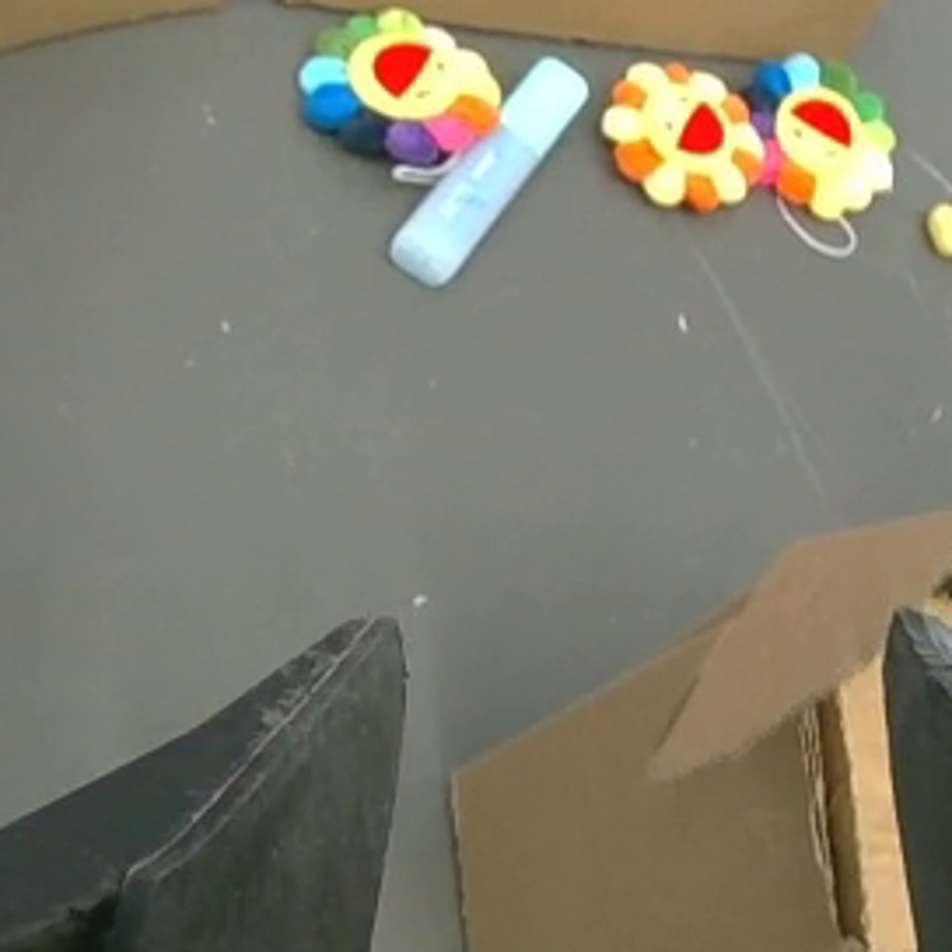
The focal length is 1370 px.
Explaining to a person looking back at the camera: is the blue tube on their right or left relative to the flower toy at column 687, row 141? Return JSON. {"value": "right"}
If the image were flipped so that left becomes right, which side of the flower toy would the blue tube be on, right or left? Return JSON. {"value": "right"}
